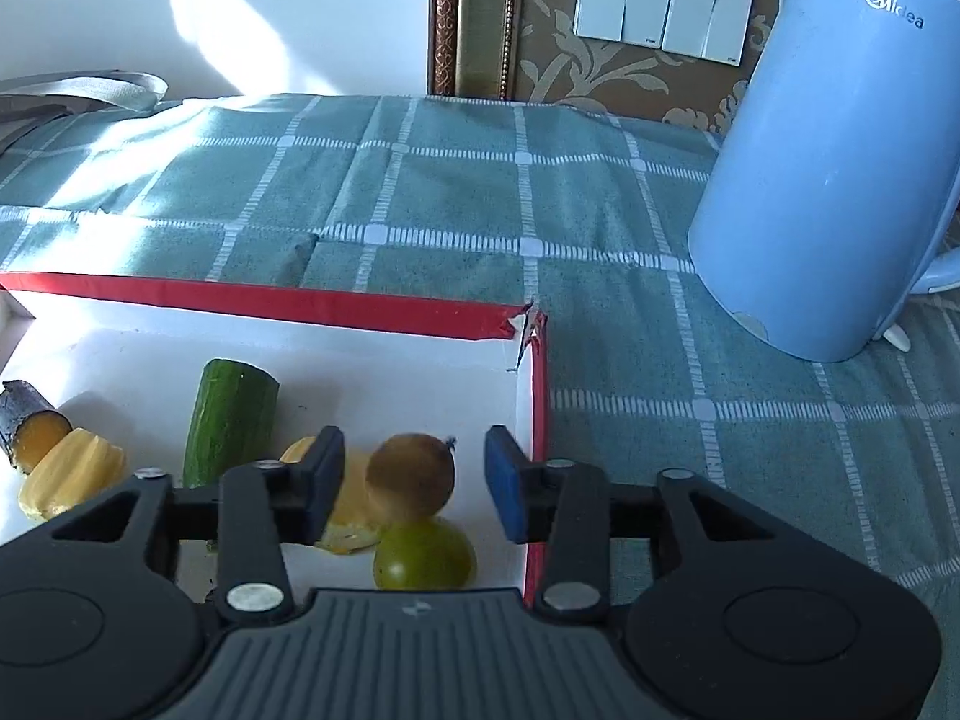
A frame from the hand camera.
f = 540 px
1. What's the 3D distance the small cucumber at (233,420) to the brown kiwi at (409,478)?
9.5 cm
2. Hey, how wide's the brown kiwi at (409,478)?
2.3 cm
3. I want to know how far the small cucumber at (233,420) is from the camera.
19.5 cm
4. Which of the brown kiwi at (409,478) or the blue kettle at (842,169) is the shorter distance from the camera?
the brown kiwi
